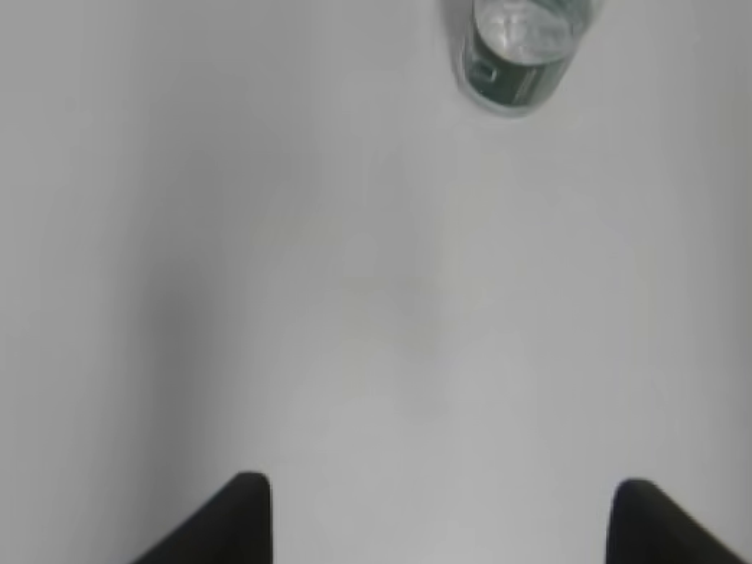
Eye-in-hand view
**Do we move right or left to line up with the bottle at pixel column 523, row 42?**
right

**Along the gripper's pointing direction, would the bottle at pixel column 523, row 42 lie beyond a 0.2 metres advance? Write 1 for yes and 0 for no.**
1

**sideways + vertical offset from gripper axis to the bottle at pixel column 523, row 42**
0.040 metres right; 0.075 metres up

